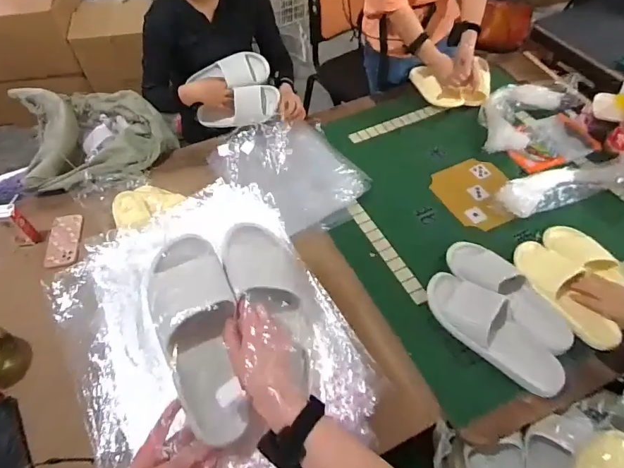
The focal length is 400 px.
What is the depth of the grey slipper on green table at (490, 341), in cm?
85.3
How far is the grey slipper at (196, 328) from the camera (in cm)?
55.5
